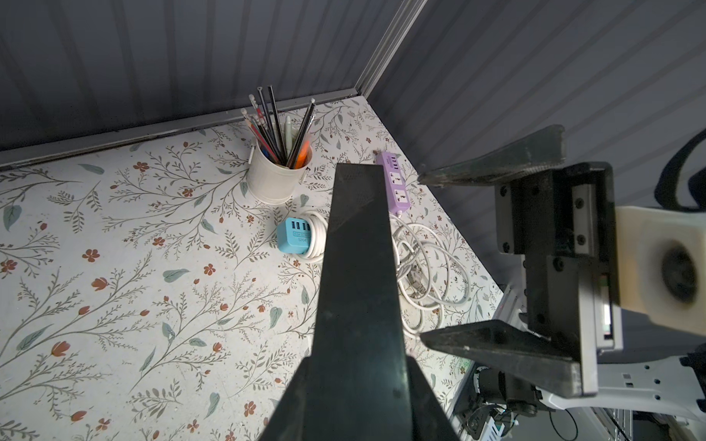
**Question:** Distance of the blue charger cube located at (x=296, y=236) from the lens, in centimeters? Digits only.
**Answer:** 43.4

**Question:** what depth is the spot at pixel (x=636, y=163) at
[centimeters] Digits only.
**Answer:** 49.6

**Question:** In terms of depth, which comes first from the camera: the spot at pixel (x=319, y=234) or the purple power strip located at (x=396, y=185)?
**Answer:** spot at pixel (x=319, y=234)

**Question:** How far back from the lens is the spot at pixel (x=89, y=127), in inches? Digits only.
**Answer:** 16.3

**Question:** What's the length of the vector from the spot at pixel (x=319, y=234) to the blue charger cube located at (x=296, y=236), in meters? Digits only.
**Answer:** 0.037

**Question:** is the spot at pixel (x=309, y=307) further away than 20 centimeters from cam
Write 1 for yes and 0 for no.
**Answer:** 1

